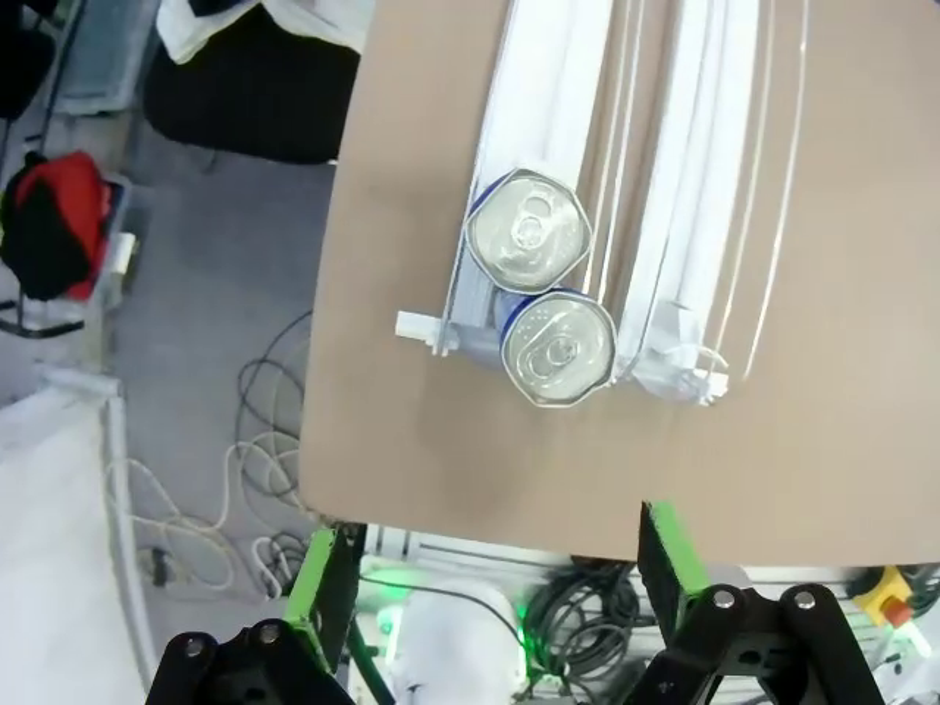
Question: is the can at (x=526, y=228) over 0.032 m wide
True or false?
Answer: True

